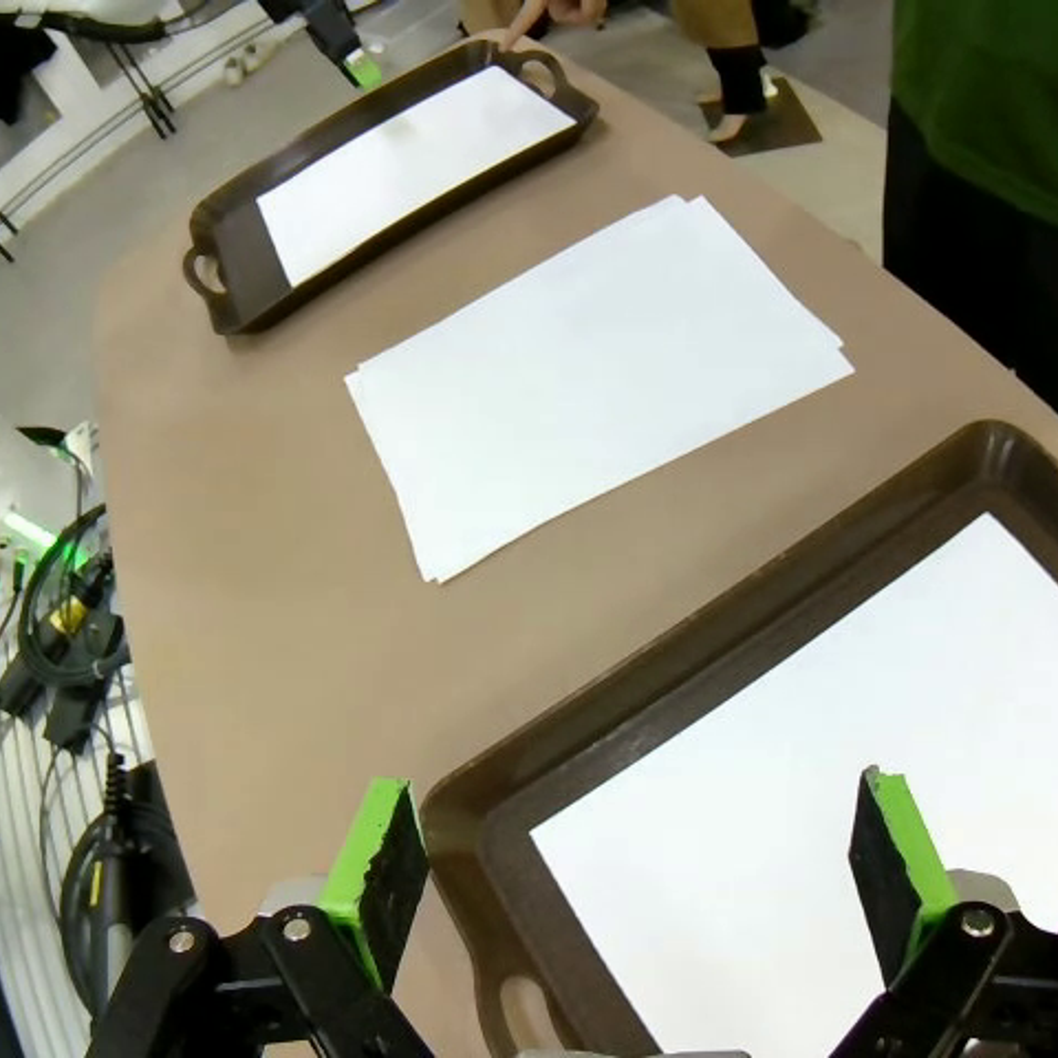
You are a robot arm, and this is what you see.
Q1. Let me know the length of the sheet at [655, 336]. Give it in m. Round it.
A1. Roughly 0.30 metres.

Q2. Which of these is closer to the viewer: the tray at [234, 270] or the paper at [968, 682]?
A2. The paper, by the look of it.

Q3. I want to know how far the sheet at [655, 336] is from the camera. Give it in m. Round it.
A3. 0.52 metres.

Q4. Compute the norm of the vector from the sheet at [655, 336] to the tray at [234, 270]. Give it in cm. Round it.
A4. Just about 46 centimetres.

